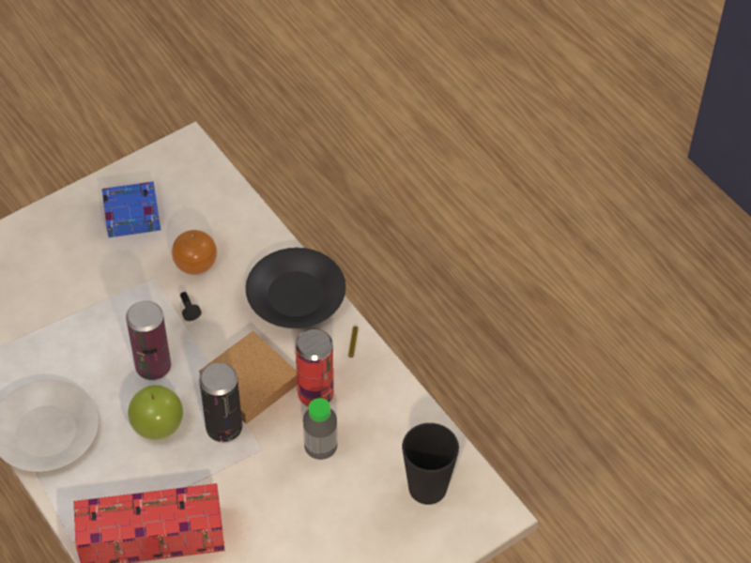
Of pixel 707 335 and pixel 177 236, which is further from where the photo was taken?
pixel 707 335

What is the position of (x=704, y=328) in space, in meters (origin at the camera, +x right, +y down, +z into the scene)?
(0.646, 0.093, 3.337)

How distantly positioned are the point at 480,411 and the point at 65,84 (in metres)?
1.207

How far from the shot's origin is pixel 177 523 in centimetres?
227.3

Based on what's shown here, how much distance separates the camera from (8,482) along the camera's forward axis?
10.235 feet

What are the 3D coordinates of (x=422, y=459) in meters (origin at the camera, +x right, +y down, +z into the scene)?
(0.066, 0.249, 2.378)

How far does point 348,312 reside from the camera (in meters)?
2.566

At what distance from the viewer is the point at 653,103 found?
12.100 feet

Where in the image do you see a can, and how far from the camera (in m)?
(314, 366), 2.372 m

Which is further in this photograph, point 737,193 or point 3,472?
point 737,193

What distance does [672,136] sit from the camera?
363.3 centimetres

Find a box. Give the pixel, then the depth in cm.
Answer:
[257, 374], 246.3 cm

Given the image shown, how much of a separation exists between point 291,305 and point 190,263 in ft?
0.542

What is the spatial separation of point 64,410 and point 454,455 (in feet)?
1.889

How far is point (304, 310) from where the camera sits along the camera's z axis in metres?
2.563

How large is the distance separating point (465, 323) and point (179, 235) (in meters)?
0.905

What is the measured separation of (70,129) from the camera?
3629 millimetres

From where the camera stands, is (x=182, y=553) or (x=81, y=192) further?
(x=81, y=192)

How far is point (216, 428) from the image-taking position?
7.853ft
